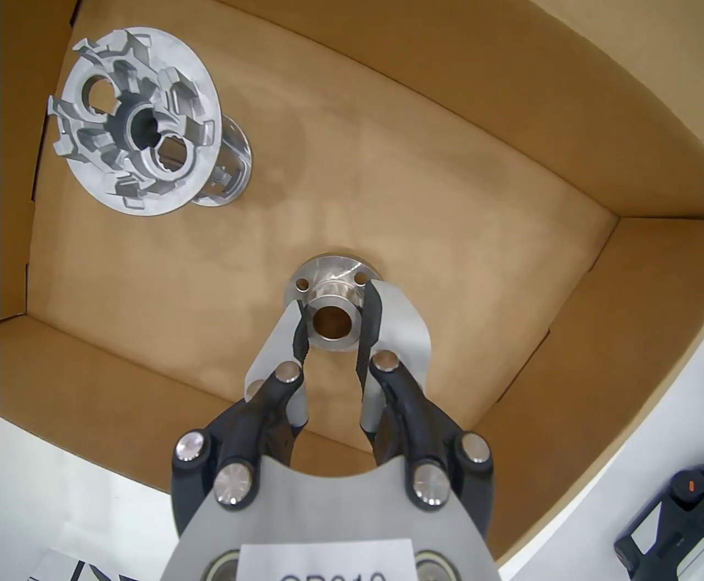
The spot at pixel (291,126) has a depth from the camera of 140 millimetres.
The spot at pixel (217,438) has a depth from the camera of 70 millimetres.
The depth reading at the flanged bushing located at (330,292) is 126 millimetres.
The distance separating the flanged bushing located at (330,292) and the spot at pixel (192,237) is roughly 95 millimetres.
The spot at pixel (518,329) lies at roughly 170 millimetres from the camera.
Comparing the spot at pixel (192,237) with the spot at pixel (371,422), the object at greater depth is the spot at pixel (192,237).
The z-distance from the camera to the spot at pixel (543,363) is 160 millimetres.
